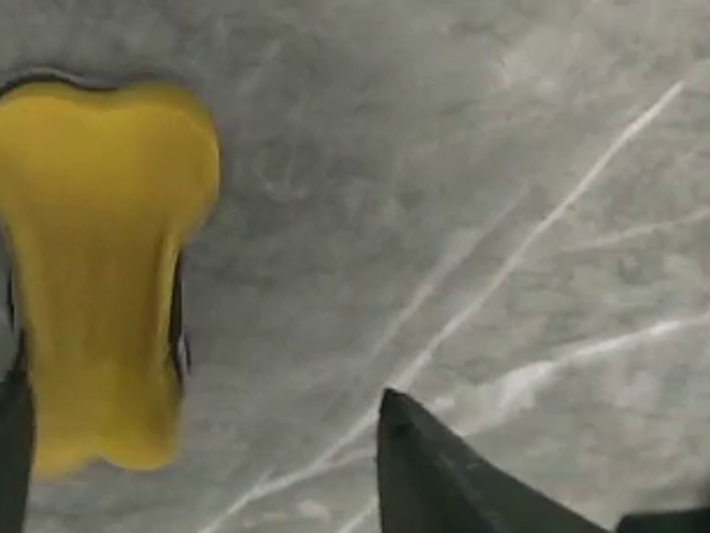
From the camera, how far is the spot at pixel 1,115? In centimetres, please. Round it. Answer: 13
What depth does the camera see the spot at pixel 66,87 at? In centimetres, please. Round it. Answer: 14
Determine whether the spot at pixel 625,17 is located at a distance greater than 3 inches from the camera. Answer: Yes.
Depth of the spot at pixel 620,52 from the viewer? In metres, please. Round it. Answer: 0.18
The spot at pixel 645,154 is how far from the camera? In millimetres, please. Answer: 198
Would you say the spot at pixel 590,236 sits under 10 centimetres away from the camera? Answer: No.
